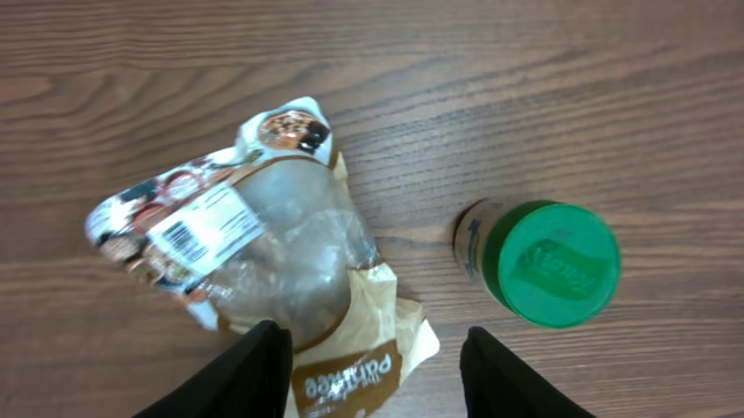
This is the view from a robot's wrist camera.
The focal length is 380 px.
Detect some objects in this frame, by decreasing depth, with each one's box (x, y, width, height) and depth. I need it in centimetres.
- clear plastic food package: [85, 98, 353, 319]; 22.5 cm
- green-lidded jar: [455, 200, 166, 129]; 19.2 cm

